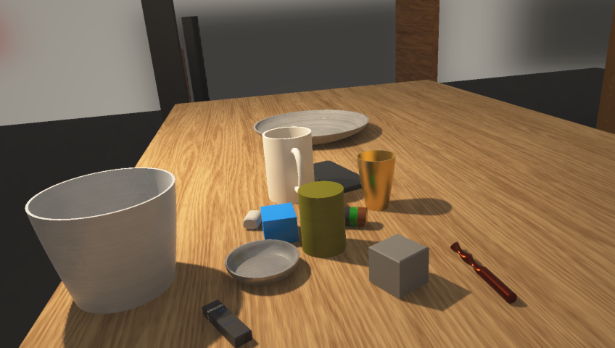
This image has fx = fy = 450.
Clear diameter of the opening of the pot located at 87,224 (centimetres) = 14.0 centimetres
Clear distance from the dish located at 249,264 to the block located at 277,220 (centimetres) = 1.5 centimetres
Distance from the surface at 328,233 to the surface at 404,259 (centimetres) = 11.2 centimetres
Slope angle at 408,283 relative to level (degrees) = 90 deg
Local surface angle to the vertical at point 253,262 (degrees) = 90 deg
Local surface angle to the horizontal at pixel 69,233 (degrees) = 84 deg
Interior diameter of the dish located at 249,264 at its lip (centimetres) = 8.0 centimetres
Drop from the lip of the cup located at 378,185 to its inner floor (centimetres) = 7.7 centimetres
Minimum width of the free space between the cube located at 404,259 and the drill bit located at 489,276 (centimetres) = 5.4 centimetres
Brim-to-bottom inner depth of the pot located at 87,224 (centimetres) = 11.0 centimetres
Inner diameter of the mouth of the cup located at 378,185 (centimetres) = 5.2 centimetres
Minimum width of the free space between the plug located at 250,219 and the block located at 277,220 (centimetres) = 0.5 centimetres
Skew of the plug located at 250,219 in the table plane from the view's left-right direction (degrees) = 80 deg
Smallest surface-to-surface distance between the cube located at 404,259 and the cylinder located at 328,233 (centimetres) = 6.6 centimetres
